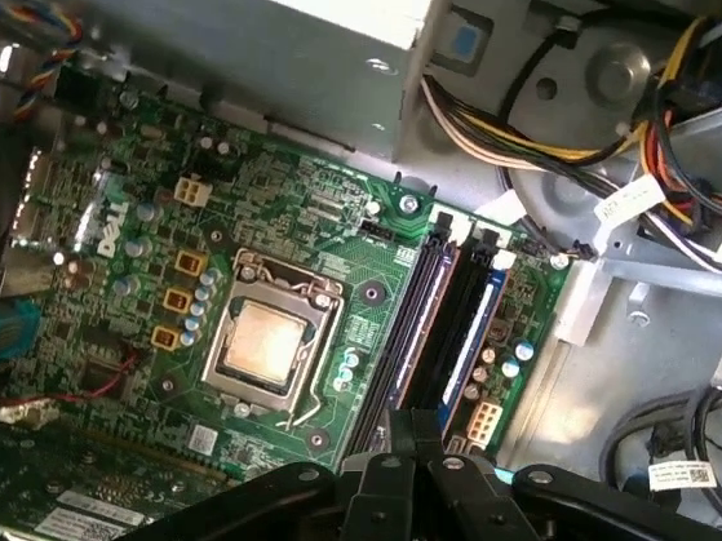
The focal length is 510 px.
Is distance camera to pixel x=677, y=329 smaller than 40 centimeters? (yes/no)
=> Yes.
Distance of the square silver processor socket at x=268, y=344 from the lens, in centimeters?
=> ~23.1 centimeters.
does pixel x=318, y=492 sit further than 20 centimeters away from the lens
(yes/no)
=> No.
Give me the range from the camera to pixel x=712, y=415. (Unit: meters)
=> ~0.247 meters.
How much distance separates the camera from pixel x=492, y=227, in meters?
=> ~0.228 meters.
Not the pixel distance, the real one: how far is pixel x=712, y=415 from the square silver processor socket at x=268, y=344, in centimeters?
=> ~22.2 centimeters.
